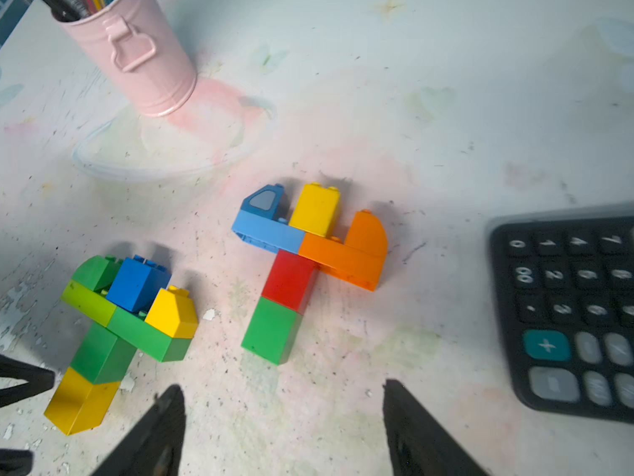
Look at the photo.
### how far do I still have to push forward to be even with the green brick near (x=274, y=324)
approximately 4.1in

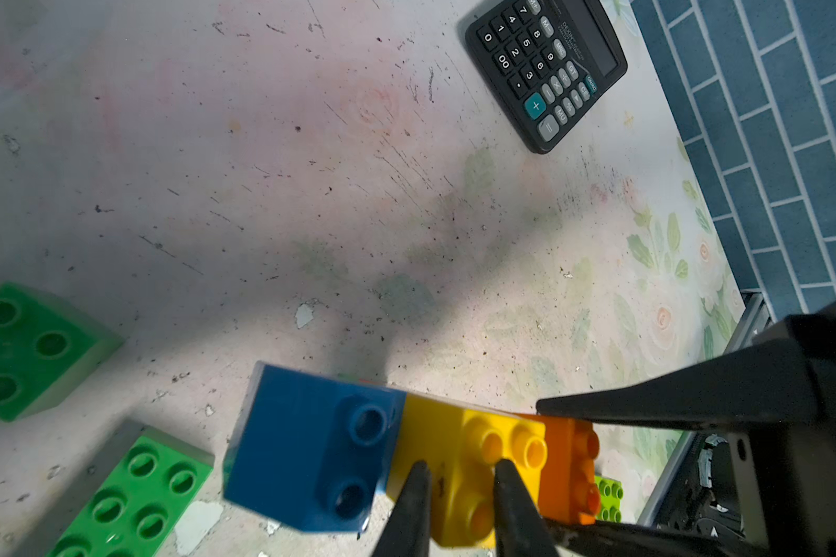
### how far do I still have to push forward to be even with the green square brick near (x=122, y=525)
approximately 0.7in

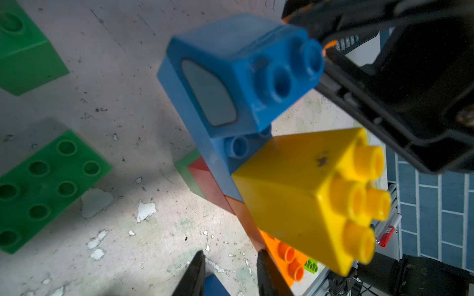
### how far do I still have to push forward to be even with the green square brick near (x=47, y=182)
approximately 0.7in

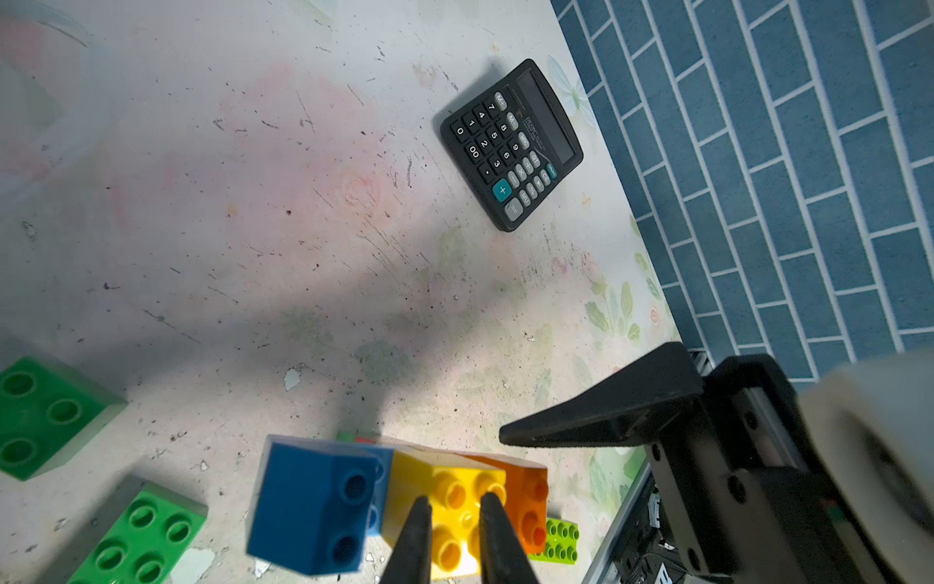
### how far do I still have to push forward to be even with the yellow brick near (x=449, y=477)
approximately 0.4in

